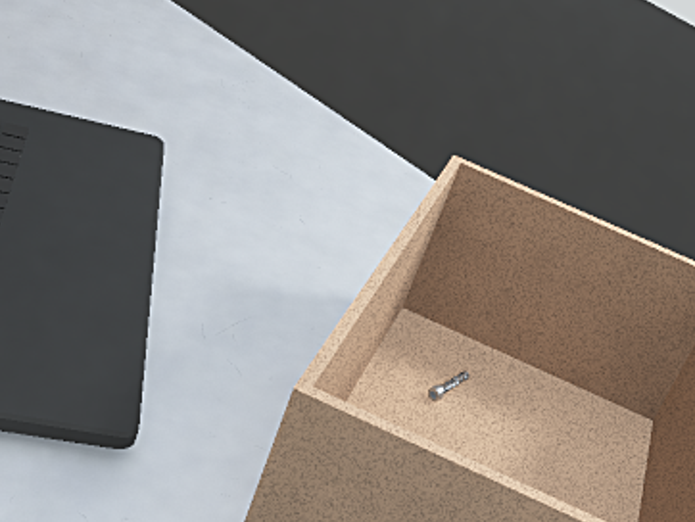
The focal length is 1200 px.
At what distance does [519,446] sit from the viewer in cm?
73.6

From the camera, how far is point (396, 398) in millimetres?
739

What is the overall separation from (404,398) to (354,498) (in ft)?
0.691

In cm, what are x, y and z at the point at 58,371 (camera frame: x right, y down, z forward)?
(-15.2, 5.8, 65.3)

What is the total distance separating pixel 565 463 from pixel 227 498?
8.72 inches

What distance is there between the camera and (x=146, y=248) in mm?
777

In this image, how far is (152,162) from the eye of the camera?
87.3 cm

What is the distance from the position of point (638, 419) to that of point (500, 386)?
0.330ft

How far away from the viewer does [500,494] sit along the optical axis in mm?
510

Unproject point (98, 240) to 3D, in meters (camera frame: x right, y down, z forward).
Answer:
(-0.155, -0.013, 0.768)

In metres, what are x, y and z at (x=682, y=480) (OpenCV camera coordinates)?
(0.179, 0.118, 0.635)

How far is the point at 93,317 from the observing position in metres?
0.701

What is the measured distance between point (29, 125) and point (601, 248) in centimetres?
40.8

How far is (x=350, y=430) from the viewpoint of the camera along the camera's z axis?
0.520 meters

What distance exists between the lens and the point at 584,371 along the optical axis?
806mm

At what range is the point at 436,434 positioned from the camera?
0.720 m
